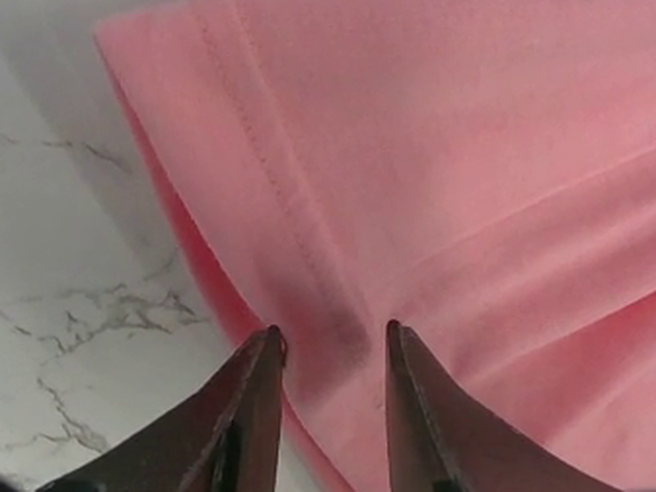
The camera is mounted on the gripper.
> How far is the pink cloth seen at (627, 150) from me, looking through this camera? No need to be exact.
16 cm
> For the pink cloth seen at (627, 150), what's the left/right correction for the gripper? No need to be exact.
Right 6 cm
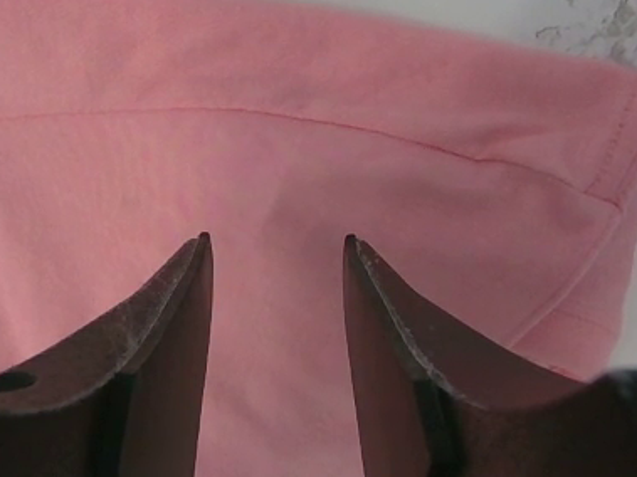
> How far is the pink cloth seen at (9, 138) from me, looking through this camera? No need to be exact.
19 cm
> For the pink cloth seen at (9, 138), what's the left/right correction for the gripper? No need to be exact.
Left 8 cm
